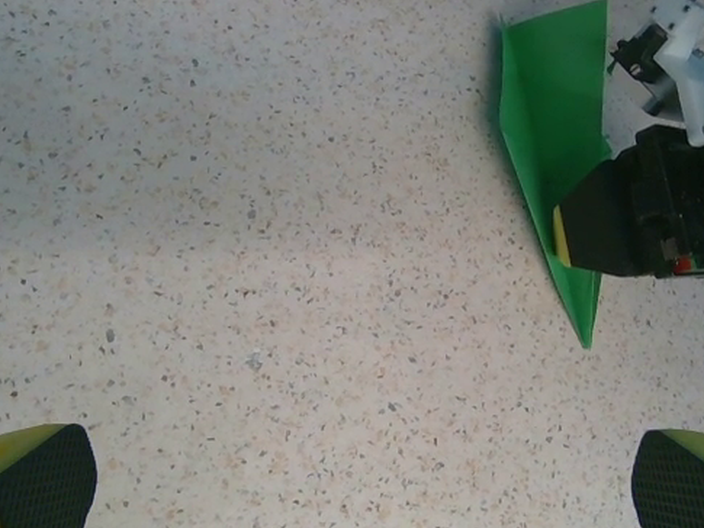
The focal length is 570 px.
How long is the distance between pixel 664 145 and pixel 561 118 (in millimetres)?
102

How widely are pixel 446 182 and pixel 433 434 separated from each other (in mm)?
140

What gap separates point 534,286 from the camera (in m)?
0.333

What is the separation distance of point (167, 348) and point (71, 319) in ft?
0.136

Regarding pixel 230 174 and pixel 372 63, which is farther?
pixel 372 63

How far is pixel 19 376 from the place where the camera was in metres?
0.228

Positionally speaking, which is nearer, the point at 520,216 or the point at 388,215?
the point at 388,215

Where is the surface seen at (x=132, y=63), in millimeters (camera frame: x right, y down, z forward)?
(-107, -99, 273)

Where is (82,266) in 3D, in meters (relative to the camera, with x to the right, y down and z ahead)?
(-0.117, 0.001, 0.245)

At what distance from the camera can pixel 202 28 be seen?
29.1 cm

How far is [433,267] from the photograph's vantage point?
310mm

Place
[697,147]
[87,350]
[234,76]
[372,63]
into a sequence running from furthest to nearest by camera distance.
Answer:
[372,63], [234,76], [697,147], [87,350]

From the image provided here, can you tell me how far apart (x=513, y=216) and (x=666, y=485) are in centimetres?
26.7

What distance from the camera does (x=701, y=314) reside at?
0.381 meters

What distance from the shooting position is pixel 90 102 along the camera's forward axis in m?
0.262

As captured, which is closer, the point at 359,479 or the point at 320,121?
the point at 359,479

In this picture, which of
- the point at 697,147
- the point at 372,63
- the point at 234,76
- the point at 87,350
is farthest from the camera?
the point at 372,63

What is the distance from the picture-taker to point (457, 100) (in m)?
0.344

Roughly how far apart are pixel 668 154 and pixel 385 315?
0.498ft

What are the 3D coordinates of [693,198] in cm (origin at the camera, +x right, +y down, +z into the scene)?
(15.3, -3.0, 25.0)

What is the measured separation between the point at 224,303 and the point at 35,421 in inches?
3.50

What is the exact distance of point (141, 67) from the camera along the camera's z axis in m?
0.274

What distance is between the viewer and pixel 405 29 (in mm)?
341
